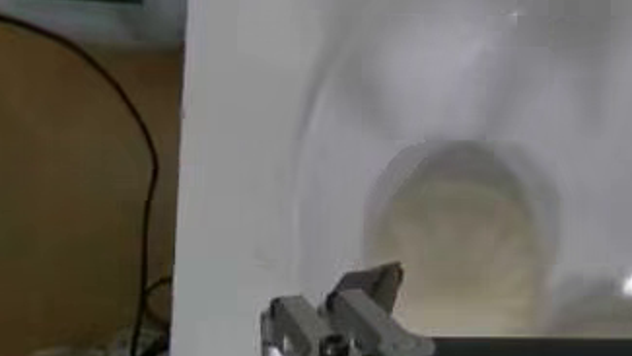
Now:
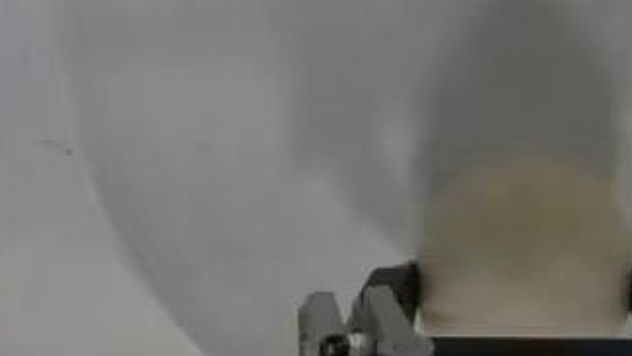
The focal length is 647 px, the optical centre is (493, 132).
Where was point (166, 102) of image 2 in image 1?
[357, 242]
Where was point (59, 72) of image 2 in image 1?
[275, 202]
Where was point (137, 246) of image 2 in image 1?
hidden
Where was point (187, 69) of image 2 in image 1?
[377, 217]
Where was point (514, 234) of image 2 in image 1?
out of view
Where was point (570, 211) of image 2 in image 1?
out of view
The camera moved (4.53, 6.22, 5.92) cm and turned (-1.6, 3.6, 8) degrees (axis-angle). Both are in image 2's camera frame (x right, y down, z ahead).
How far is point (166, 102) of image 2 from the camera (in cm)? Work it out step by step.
Same point in image 1: (357, 242)
Lens distortion: small
Without the rotation = (357, 242) rotated by (1.6, -3.6, -8) degrees = (330, 246)
Disparity in x = 330 - 166 = 164 px
Pixels from centre = 330 - 493 = -163 px
Depth = (focal length * move right - pixels from centre * move ahead) / disparity = (647 * 4.53 - (-163) * 5.92) / 164 = (2930.91 - (-964.96)) / 164 = 3895.87 / 164 = 23.8 cm
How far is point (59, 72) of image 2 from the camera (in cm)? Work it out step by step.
Same point in image 1: (275, 202)
Lens distortion: small
Without the rotation = (275, 202) rotated by (1.6, -3.6, -8) degrees = (241, 218)
Disparity in x = 241 - 59 = 182 px
Pixels from centre = 241 - 493 = -252 px
Depth = (focal length * move right - pixels from centre * move ahead) / disparity = (647 * 4.53 - (-252) * 5.92) / 182 = (2930.91 - (-1491.84)) / 182 = 4422.75 / 182 = 24.3 cm
